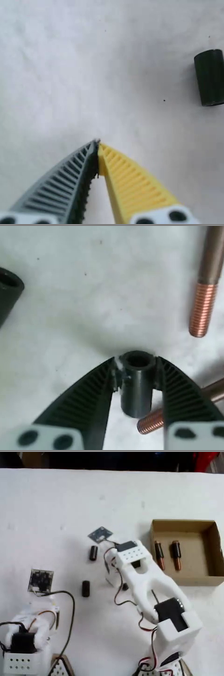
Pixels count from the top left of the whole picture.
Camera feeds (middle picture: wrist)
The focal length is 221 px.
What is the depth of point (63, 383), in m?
0.144
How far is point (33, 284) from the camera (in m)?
0.117
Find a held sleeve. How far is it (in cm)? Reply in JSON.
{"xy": [137, 393], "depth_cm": 12.3}
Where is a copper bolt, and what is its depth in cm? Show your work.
Pixel: (210, 278)
Endpoints: (198, 271), (219, 276)
Size in pixels = √((219 − 198)² + (276 − 271)²) = 22 px
True size ≈ 1.0 cm
Depth = focal length × true size ÷ size in pixels = 221 × 1.0 ÷ 22 = 10.0 cm
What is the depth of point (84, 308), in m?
0.123
